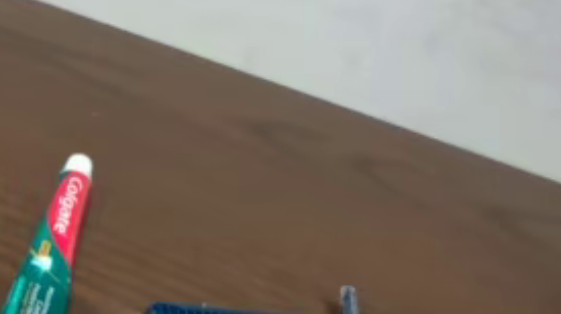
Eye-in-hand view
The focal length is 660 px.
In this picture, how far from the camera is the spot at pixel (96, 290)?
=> 33 centimeters
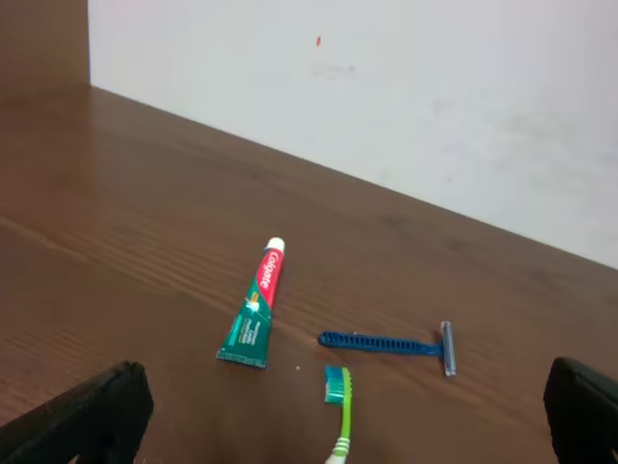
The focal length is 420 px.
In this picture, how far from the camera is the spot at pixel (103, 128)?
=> 58 centimeters
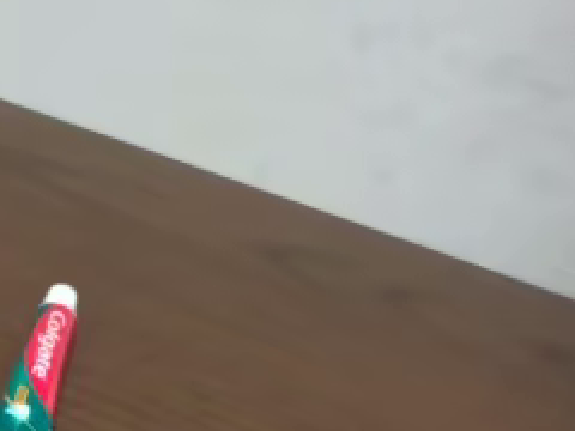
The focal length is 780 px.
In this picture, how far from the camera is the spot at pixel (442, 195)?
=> 62 centimeters
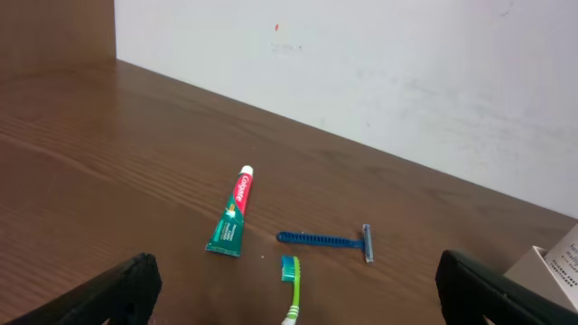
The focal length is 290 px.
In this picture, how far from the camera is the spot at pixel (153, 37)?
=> 62 centimeters
